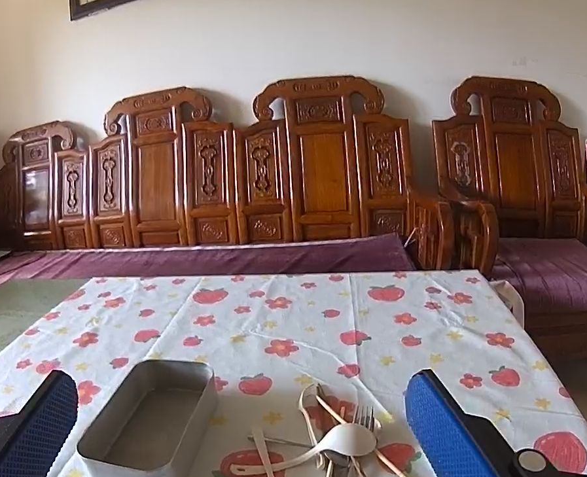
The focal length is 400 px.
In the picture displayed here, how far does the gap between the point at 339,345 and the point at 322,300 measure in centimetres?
18.0

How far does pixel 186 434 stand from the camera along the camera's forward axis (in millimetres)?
402

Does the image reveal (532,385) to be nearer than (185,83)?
Yes

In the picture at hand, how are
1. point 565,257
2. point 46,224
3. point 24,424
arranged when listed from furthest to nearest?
point 46,224 → point 565,257 → point 24,424

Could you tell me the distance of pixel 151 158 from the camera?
165.3cm

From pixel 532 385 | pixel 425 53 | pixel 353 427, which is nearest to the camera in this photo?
pixel 353 427

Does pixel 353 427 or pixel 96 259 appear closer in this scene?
pixel 353 427

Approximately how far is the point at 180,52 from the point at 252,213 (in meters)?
0.782

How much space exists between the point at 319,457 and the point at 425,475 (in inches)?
5.00

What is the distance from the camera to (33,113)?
1715mm

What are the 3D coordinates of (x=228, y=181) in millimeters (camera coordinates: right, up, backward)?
(-263, 233, -1617)

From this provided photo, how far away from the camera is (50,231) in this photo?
1738mm

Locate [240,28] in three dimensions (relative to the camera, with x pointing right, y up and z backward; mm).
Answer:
(-198, 889, -1528)

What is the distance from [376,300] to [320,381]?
287 mm

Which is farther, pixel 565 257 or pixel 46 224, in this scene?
pixel 46 224

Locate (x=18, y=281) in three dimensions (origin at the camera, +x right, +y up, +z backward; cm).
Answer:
(-84.8, -12.5, -103.7)

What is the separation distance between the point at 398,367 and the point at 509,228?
1170 millimetres

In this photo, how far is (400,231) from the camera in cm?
154.5

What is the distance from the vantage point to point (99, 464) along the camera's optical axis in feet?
1.119

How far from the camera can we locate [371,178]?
5.079 ft

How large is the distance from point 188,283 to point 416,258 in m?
0.778

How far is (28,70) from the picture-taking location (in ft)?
5.408

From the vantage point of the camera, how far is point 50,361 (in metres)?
0.618
